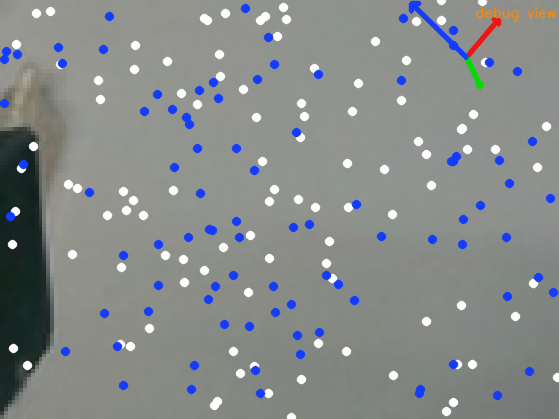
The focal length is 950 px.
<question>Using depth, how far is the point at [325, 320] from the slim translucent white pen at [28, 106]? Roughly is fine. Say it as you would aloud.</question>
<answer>Ten centimetres</answer>
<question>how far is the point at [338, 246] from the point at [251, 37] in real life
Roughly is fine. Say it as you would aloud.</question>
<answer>Seven centimetres</answer>
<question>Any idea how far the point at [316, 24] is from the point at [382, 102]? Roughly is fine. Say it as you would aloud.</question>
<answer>Three centimetres</answer>
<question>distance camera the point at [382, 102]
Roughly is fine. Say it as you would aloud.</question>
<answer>Twenty-three centimetres</answer>
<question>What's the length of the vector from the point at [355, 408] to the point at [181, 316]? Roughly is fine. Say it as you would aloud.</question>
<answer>Five centimetres</answer>
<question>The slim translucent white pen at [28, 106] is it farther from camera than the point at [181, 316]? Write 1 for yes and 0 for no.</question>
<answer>1</answer>
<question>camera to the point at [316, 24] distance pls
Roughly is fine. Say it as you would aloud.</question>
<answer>Twenty-five centimetres</answer>
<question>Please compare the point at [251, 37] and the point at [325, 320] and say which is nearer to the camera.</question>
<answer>The point at [325, 320]</answer>
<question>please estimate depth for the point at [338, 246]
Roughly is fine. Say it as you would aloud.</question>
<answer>Twenty-one centimetres</answer>
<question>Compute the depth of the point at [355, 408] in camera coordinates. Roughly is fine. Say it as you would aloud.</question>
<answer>Nineteen centimetres</answer>
